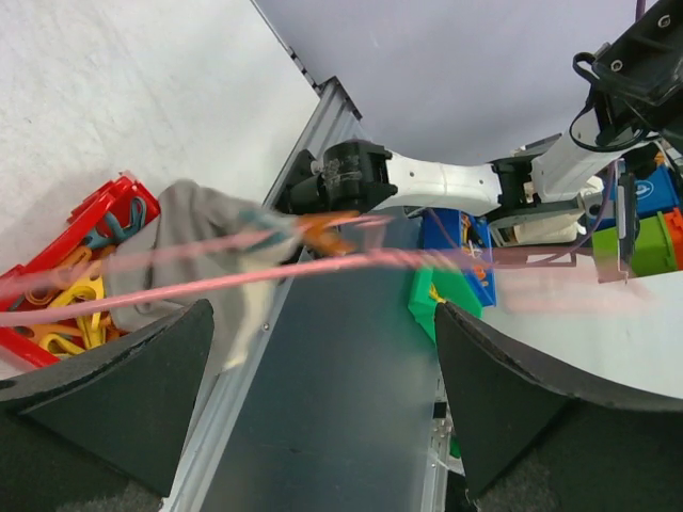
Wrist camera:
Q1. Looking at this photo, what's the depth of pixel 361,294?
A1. around 67.5 centimetres

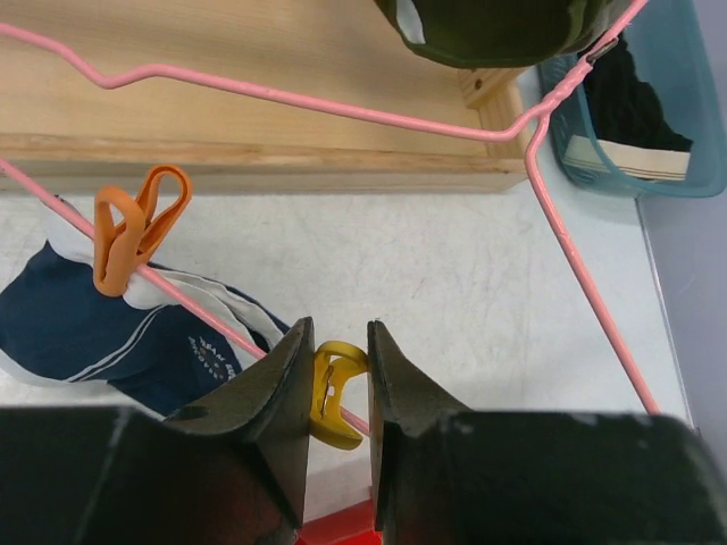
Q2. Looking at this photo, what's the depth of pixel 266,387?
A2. around 8.8 centimetres

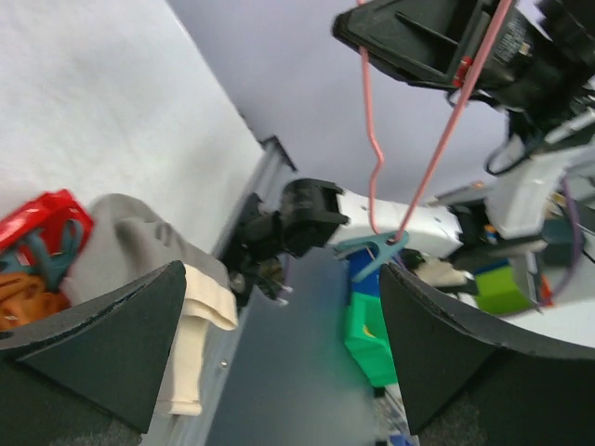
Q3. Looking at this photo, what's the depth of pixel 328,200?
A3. around 46.5 centimetres

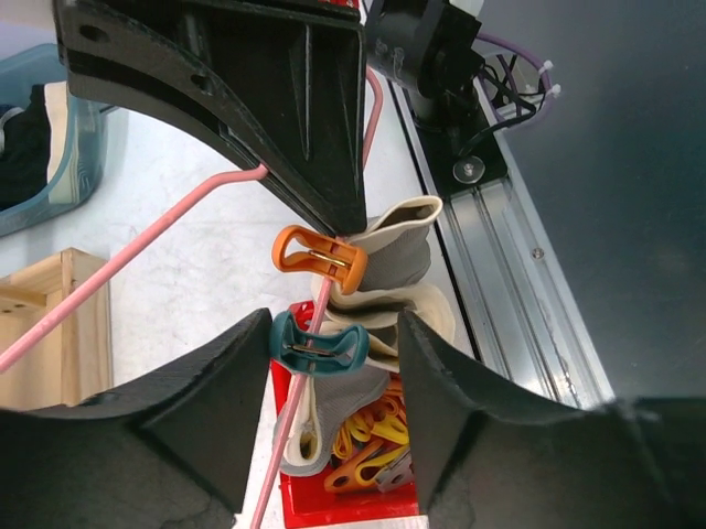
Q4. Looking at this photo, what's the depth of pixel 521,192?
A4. around 40.7 centimetres

